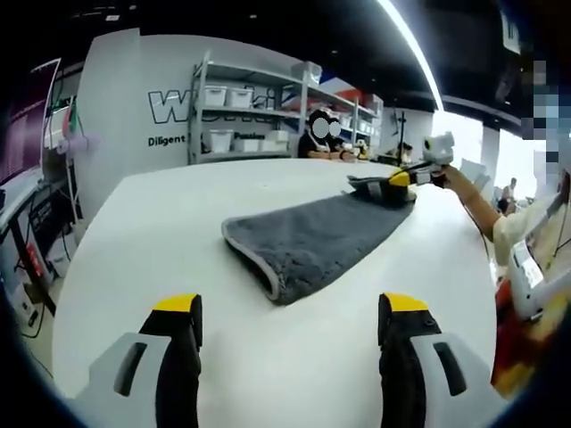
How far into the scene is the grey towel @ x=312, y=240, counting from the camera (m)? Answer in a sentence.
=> It's 0.250 m away.
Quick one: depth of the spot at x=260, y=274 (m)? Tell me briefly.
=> Estimated at 0.197 m.
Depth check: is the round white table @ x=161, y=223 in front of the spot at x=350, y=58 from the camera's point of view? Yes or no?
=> Yes.
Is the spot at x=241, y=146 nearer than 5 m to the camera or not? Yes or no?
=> Yes.
